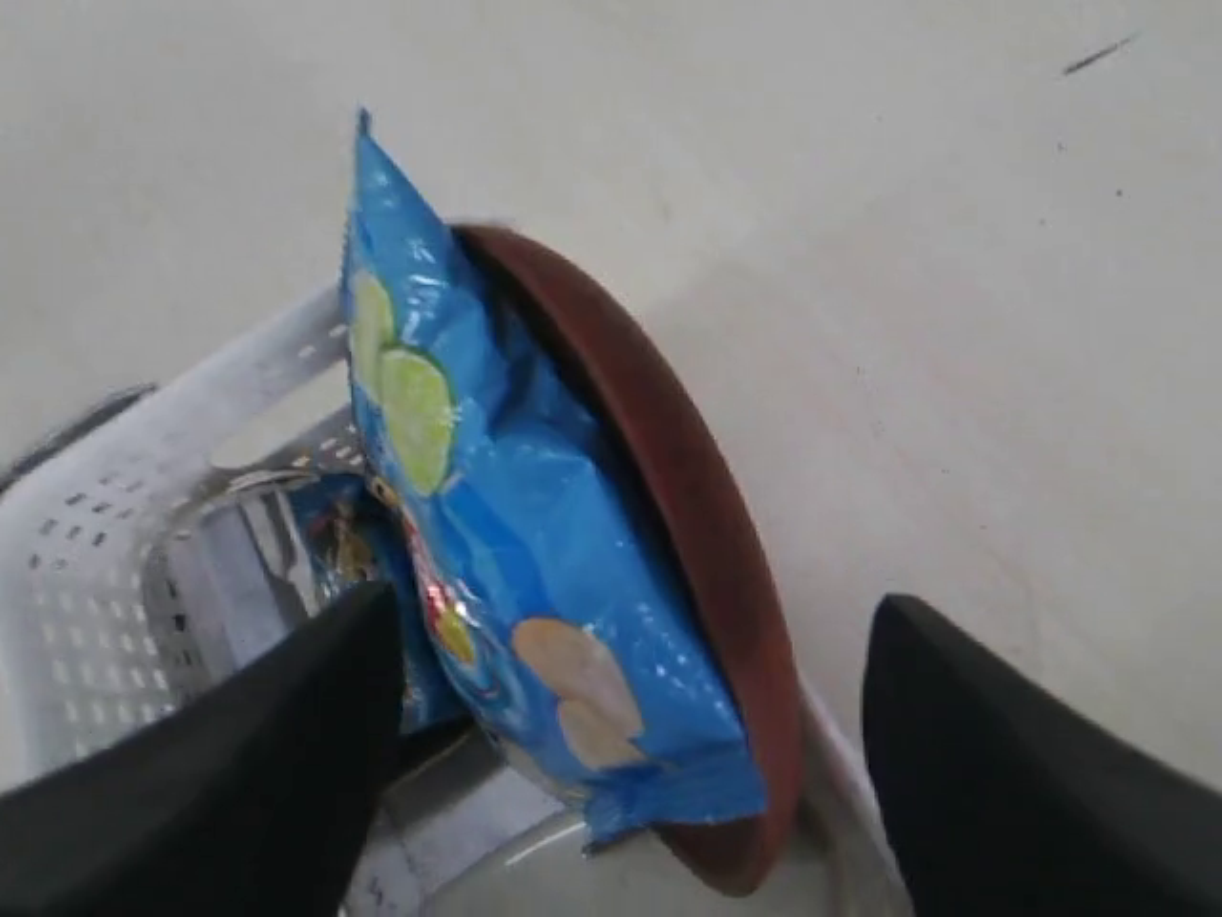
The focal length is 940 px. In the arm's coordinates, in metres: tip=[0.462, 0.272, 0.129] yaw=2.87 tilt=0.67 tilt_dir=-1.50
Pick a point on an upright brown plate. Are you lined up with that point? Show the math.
Upright brown plate: at (669, 497)
Spot straight below the gripper: (652, 685)
Error right in the picture ≈ 0.004 m
Error up in the picture ≈ 0.026 m
Picture right, in the arm's axes = (cos(yaw), sin(yaw)) = (cos(2.87), sin(2.87)) = (-0.963, 0.268)
Picture up, in the arm's axes = (-sin(yaw), cos(yaw)) = (-0.268, -0.963)
Move = error right × picture right + error up × picture up = 0.004 × (-0.963, 0.268) + 0.026 × (-0.268, -0.963) = (-0.011, -0.024) m
Goal = tip + move = (0.462, 0.272) + (-0.011, -0.024) = (0.451, 0.248) m
Length of the move = √((-0.011)² + (-0.024)²) = 0.026 m
Lined up (within 0.02 m)? 0.026 ≥ 0.02, so no
